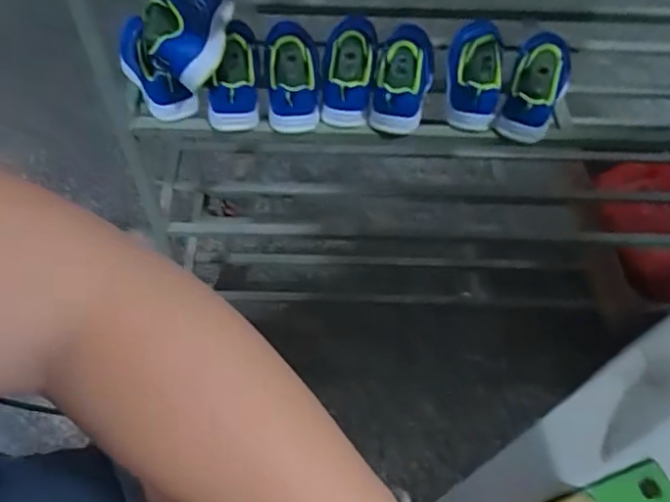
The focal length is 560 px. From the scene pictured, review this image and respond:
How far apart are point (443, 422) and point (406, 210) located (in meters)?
0.50

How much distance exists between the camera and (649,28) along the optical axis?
0.91m

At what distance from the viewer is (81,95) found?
2.378 ft

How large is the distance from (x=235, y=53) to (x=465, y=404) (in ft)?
2.59

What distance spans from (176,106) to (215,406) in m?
0.56

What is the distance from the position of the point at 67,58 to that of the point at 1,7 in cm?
8.5

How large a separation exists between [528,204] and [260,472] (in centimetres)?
116.1

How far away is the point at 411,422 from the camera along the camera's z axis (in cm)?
114.2

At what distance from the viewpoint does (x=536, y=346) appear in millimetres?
1075

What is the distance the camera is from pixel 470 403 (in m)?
1.11

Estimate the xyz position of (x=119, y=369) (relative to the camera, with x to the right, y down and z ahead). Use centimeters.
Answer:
(-8.9, 4.9, 22.7)

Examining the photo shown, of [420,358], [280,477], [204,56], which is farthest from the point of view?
[420,358]

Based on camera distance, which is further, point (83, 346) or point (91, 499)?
point (91, 499)

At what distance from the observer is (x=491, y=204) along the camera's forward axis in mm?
1318

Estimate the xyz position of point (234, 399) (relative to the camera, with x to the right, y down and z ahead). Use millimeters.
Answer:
(-43, 64, 241)

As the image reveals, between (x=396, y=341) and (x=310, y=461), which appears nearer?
(x=310, y=461)

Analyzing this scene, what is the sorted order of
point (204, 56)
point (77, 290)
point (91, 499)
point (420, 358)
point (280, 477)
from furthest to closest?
1. point (420, 358)
2. point (204, 56)
3. point (91, 499)
4. point (280, 477)
5. point (77, 290)

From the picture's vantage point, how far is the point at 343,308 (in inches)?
45.76

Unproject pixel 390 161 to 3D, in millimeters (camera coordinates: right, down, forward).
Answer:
(138, -225, 1426)

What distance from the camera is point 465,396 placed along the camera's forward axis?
1.12 metres

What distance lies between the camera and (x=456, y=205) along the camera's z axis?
134.5 centimetres

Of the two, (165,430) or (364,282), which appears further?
(364,282)

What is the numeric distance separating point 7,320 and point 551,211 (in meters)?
1.23
